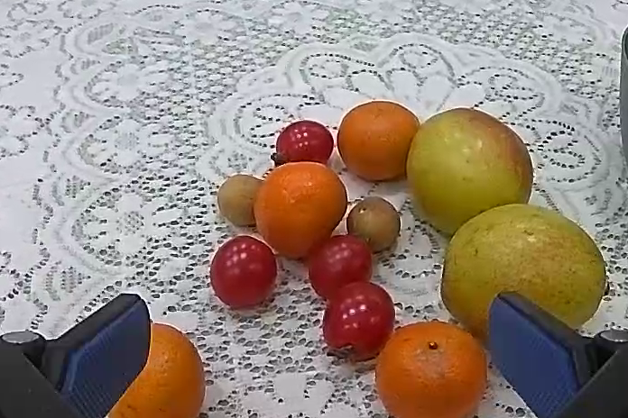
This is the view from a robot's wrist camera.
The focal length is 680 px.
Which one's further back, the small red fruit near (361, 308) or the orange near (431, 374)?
The small red fruit
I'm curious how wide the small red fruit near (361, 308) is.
Approximately 3.0 centimetres
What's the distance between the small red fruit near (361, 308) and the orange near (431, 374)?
Approximately 4.7 centimetres
